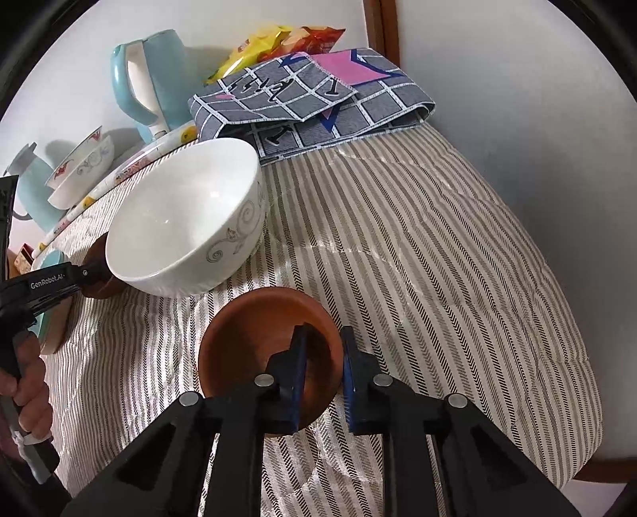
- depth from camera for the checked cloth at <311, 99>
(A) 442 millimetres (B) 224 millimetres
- B
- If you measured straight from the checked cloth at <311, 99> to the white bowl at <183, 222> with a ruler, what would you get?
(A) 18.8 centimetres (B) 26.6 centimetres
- A
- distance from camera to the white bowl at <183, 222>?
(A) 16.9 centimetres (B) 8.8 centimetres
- A
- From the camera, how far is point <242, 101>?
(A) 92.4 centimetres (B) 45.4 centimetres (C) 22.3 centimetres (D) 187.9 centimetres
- C
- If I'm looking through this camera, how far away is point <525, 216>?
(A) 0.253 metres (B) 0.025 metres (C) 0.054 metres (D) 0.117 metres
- A
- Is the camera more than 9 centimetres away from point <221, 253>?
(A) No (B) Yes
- B
